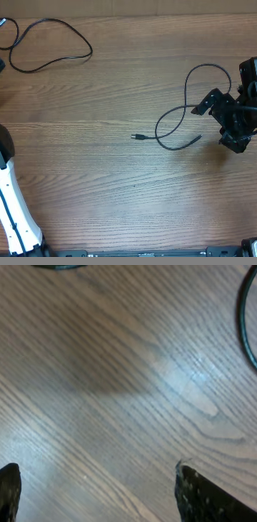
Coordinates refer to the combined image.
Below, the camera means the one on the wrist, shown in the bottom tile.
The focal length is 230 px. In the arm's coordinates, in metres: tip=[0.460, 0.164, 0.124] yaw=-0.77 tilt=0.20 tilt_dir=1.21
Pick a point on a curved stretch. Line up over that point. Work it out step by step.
Curved stretch: at (252, 360)
Spot straight below the gripper: (110, 393)
Offset right in the image ~ 0.122 m
Offset up in the image ~ 0.035 m
Image right, in the arm's axes = (cos(yaw), sin(yaw)) = (cos(-0.77), sin(-0.77)) = (0.718, -0.696)
Image up, in the arm's axes = (-sin(yaw), cos(yaw)) = (0.696, 0.718)
Move = offset right * image right + offset up * image up = 0.122 * (0.718, -0.696) + 0.035 * (0.696, 0.718) = (0.112, -0.060) m
New position = tip + move = (0.460, 0.164) + (0.112, -0.060) = (0.572, 0.104) m
Distance to move = sqrt(0.112**2 + (-0.060)**2) = 0.127 m
Lined up before the move (within 0.02 m)? 0.127 >= 0.02, so no
